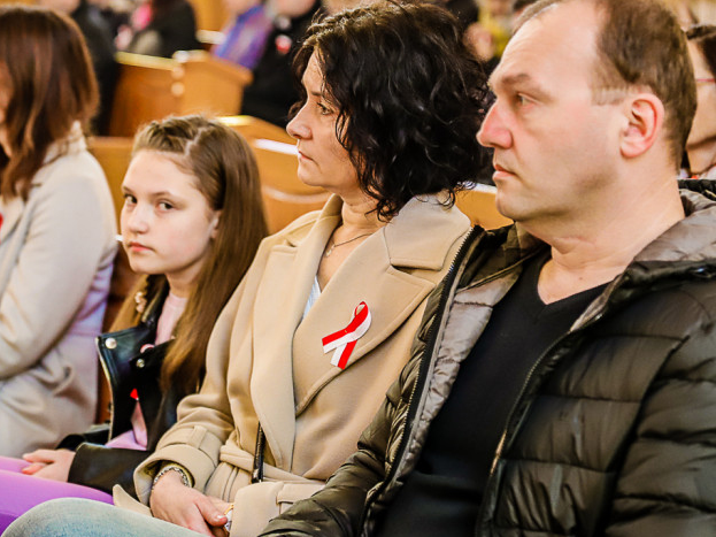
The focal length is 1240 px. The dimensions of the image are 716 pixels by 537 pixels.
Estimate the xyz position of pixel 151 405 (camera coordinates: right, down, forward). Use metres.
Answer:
(-0.41, 0.27, 2.43)

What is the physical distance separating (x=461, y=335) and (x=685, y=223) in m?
0.33

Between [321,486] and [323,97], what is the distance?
63cm

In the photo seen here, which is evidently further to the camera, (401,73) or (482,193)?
(482,193)

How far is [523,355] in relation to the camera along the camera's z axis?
1.63m

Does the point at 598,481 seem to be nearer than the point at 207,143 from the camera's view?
Yes

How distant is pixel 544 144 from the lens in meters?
1.54

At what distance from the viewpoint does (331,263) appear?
2.13 m

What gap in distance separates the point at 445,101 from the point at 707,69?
43.0 inches

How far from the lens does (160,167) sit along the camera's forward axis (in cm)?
245

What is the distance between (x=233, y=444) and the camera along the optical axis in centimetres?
214

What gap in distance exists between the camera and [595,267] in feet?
5.26

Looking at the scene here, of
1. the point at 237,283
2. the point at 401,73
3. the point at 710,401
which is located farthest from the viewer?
the point at 237,283

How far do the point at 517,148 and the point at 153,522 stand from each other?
785mm

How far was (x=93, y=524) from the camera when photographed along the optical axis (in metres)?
1.77

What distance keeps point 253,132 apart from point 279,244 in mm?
1811

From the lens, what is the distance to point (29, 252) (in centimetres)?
278

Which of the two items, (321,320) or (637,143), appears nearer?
(637,143)

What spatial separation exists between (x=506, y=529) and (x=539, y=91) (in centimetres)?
54

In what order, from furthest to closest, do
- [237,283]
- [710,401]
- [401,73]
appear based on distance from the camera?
[237,283] > [401,73] > [710,401]

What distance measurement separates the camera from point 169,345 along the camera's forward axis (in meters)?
2.39

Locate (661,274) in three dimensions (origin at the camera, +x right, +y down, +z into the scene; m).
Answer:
(0.35, 0.01, 1.45)

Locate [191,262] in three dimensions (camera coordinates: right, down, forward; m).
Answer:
(-0.34, -0.01, 2.48)
